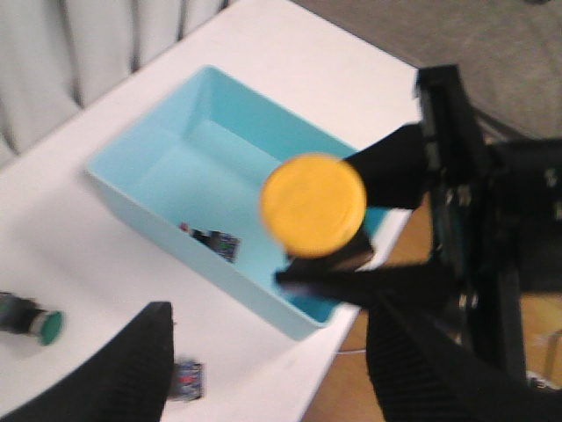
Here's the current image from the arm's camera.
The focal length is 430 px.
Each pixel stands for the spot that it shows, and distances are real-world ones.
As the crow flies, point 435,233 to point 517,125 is 72 centimetres.
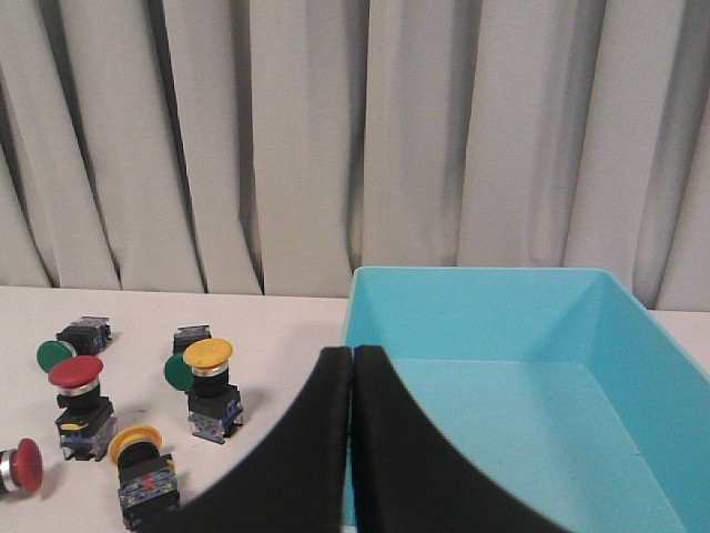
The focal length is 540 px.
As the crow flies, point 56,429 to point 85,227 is 32 centimetres.
